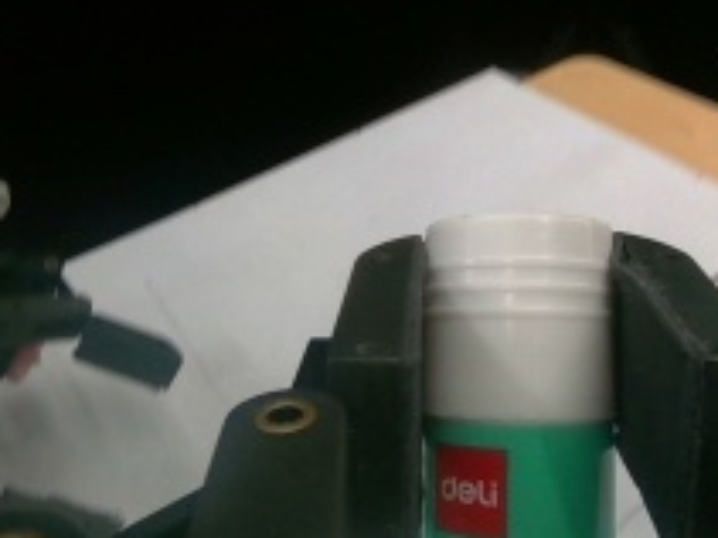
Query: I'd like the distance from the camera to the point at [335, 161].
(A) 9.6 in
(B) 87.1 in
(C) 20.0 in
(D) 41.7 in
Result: C
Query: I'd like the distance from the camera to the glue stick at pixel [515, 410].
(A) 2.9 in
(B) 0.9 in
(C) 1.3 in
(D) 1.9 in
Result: A
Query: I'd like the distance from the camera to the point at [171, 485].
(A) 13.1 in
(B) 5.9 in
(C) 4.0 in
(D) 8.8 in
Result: A
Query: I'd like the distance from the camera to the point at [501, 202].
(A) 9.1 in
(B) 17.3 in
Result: B
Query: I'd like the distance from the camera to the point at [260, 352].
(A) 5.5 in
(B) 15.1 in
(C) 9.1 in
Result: B
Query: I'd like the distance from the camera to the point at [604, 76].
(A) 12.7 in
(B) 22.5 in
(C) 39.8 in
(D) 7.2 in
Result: B
